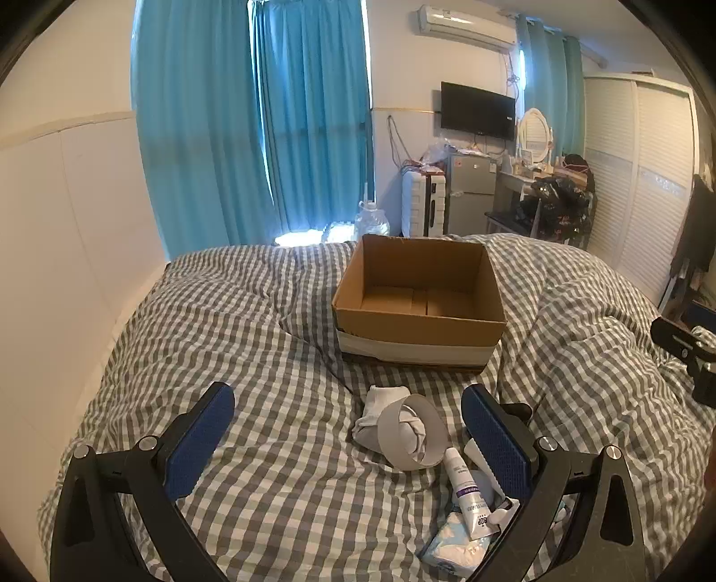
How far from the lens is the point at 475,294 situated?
454 millimetres

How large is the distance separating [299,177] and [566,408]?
2.418m

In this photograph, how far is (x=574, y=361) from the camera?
0.264 m

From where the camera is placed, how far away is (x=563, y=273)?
1.368 ft

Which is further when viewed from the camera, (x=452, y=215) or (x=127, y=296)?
(x=452, y=215)

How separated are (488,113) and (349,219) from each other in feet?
5.383

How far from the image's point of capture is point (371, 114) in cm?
187.0

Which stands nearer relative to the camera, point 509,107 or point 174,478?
point 174,478

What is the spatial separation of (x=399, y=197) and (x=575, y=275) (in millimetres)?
2065

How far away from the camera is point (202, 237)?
1168mm

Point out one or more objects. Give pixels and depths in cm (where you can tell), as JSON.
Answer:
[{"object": "white tube", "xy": [466, 493], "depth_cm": 20.5}, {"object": "fridge", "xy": [470, 192], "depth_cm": 183.9}, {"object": "tissue pack", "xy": [457, 546]}]

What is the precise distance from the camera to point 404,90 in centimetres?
172.1

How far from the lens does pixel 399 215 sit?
2.355 m

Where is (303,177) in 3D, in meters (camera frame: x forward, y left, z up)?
(2.200, 0.381, 1.126)

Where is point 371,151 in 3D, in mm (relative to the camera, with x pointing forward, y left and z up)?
(2061, -206, 1304)

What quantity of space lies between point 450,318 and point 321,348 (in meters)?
0.201

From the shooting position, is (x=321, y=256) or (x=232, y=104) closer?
(x=321, y=256)

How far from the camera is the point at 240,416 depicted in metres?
0.252
